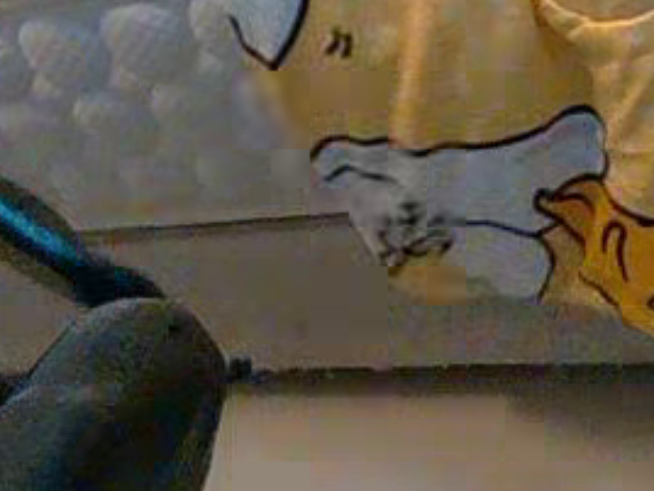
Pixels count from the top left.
Looking through the camera, the spot at pixel [147, 128] is about 73.9 centimeters away.
Straight-line distance, the spot at pixel [98, 460] to the spot at pixel [345, 62]: 52.6 centimeters.
The z-distance from the camera to the spot at pixel [98, 460] is 7.5 centimeters.
For the spot at pixel [113, 42] versus the spot at pixel [435, 106], the deeper object is the spot at pixel [113, 42].
In camera coordinates, the spot at pixel [345, 62] has a depth of 58.7 centimeters.
